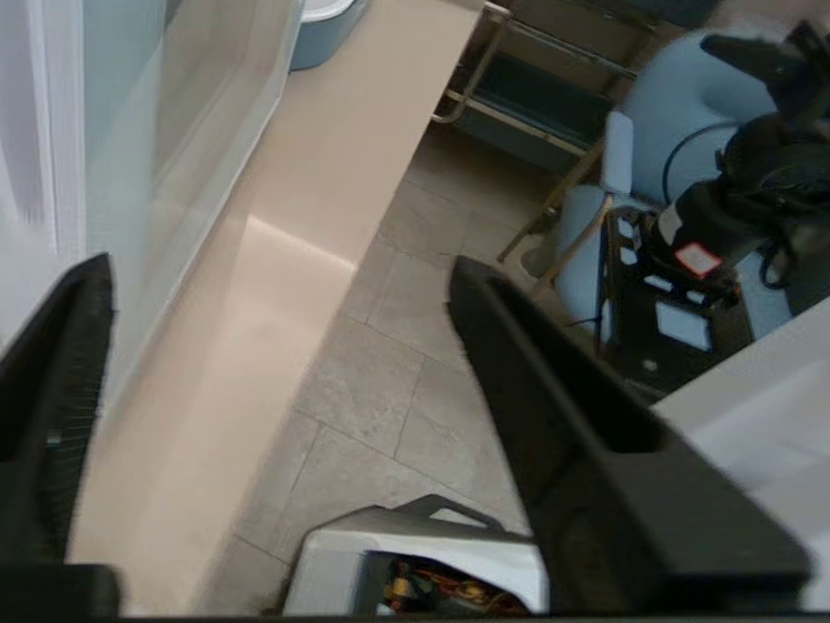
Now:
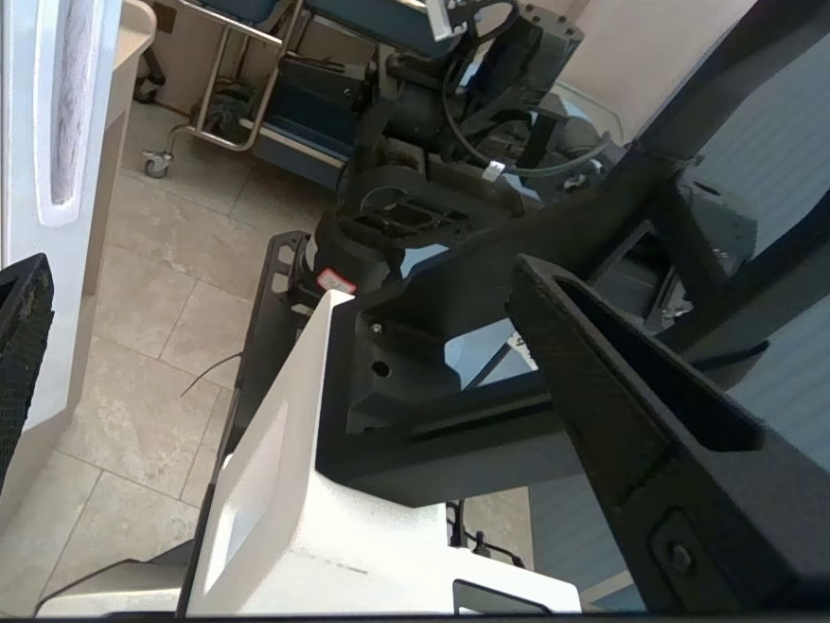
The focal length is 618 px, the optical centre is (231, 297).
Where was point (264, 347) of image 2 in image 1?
[629, 314]
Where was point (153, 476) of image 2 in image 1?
[368, 434]
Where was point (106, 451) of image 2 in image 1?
[324, 406]
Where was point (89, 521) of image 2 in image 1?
[313, 469]
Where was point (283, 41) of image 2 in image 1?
[512, 10]
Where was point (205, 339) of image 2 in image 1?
[408, 307]
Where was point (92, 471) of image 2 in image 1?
[312, 424]
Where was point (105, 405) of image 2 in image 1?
[320, 364]
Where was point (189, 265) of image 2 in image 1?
[389, 235]
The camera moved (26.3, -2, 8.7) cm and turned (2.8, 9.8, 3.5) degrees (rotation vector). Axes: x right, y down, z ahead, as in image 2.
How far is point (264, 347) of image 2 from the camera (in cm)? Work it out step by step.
Match in image 1: (629, 314)
Lens distortion: small
Without the rotation = (629, 314) rotated by (-2.8, -9.8, -3.5) degrees = (495, 322)
Parallax in x = 495 - 264 = 231 px
Pixels from centre = 495 - 231 = 264 px
Depth = (focal length · move right - pixels from centre · move ahead) / parallax = (618 · 26.3 - 264 · 8.7) / 231 = (16253.4 - 2296.8) / 231 = 13956.6 / 231 = 60.4 cm
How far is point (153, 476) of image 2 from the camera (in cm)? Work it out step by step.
Match in image 1: (368, 434)
Lens distortion: small
Without the rotation = (368, 434) rotated by (-2.8, -9.8, -3.5) degrees = (270, 457)
Parallax in x = 270 - 153 = 117 px
Pixels from centre = 270 - 231 = 39 px
Depth = (focal length · move right - pixels from centre · move ahead) / parallax = (618 · 26.3 - 39 · 8.7) / 117 = (16253.4 - 339.3) / 117 = 15914.1 / 117 = 136.0 cm
